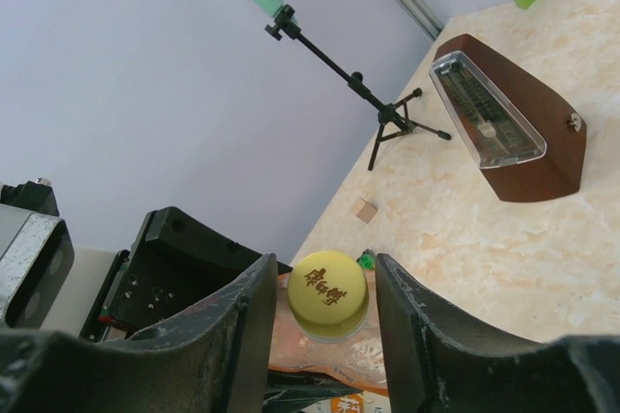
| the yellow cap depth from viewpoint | 132 millimetres |
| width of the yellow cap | 28 millimetres |
